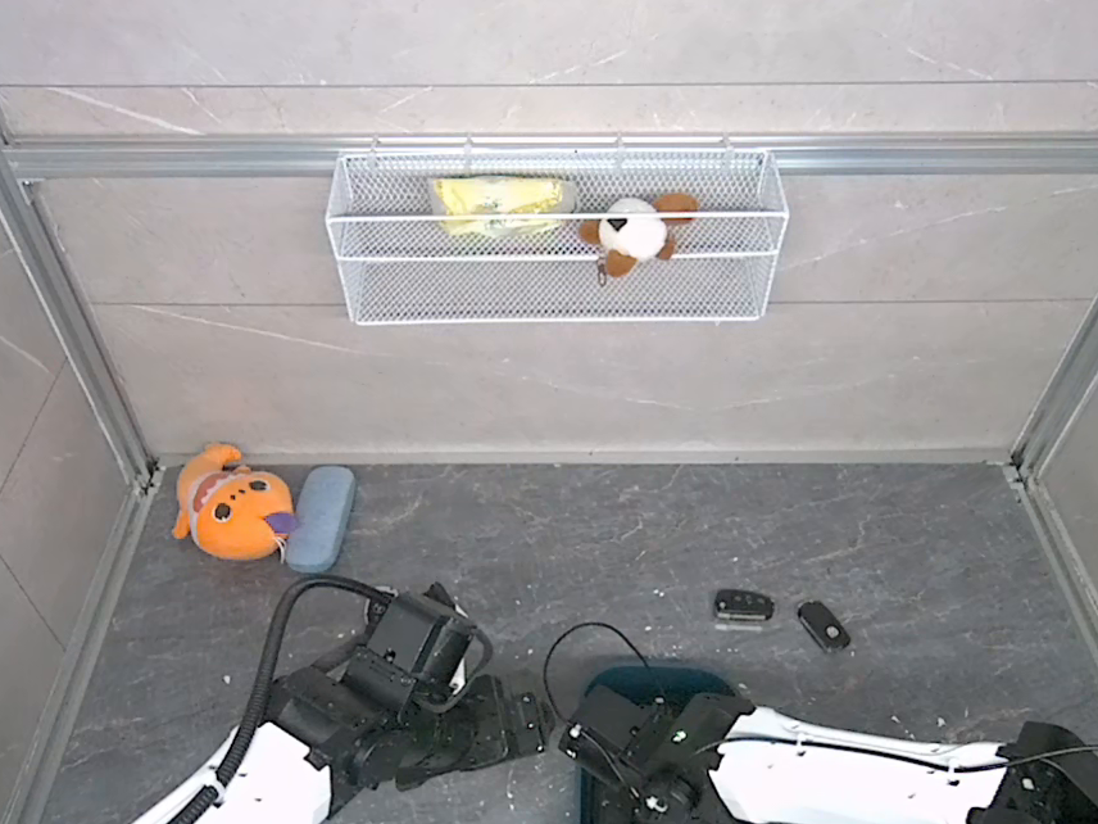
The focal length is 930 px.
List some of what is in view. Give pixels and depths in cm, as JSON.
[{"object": "orange plush toy", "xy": [228, 508], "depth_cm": 107.1}]
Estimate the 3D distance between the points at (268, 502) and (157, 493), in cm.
22.7
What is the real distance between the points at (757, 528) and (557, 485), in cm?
25.8
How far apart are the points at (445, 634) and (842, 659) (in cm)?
57.6
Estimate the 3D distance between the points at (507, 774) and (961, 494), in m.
0.696
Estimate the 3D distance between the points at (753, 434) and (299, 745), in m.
0.862
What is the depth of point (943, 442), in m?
1.253
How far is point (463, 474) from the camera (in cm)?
121.9
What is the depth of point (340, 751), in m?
0.554
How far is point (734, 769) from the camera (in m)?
0.602
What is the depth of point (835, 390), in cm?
118.9
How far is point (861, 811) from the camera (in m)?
0.544
